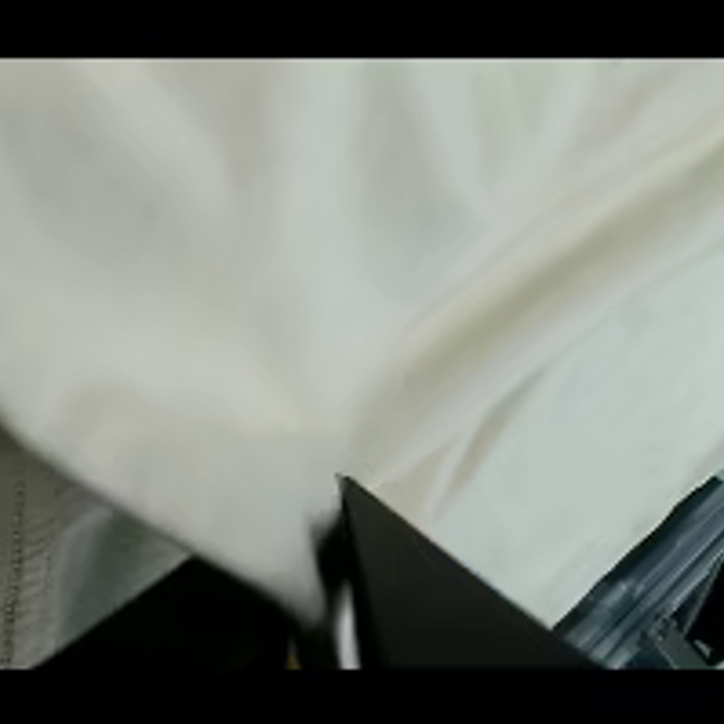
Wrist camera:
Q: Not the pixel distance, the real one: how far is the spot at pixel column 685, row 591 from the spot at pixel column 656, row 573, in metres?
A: I'd say 0.092 metres.
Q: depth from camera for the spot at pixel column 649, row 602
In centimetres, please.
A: Close to 67.4 centimetres.
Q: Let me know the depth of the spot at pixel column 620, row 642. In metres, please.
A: I'd estimate 0.657 metres.
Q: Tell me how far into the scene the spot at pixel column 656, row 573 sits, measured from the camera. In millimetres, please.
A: The spot at pixel column 656, row 573 sits about 642 millimetres away.
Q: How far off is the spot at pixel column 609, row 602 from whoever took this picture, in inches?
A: Roughly 23.0 inches.
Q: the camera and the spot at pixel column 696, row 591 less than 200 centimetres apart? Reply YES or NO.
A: YES
